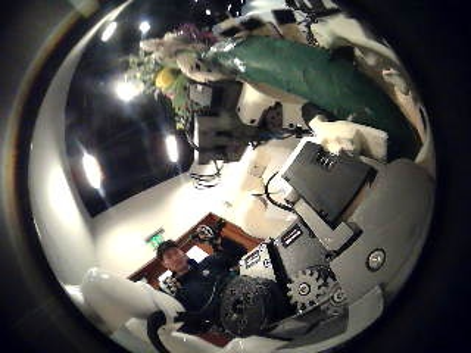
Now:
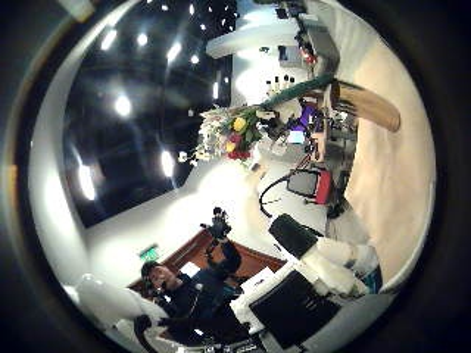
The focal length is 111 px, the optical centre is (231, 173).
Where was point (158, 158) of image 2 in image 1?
[162, 144]
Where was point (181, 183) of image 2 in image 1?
[186, 168]
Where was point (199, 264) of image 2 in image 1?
[205, 249]
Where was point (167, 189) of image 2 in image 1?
[172, 174]
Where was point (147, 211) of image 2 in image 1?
[153, 197]
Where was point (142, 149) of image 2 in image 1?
[145, 135]
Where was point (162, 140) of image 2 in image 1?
[166, 126]
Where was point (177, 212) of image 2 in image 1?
[182, 197]
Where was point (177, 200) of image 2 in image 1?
[182, 186]
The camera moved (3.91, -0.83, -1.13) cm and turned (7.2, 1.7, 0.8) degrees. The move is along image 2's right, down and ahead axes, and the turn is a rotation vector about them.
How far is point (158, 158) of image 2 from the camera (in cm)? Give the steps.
Match in image 1: (162, 144)
Lens distortion: too large to triangulate
Estimated depth ≈ 228.7 cm
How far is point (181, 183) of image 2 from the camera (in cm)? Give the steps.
Match in image 1: (186, 168)
Lens distortion: small
Corrected for the turn = (186, 168) rotated by (-7.2, -1.7, -0.8) degrees = (182, 183)
Disparity in x = 182 - 181 = 1 px, too small to triangulate
Estimated depth ≈ 305.7 cm
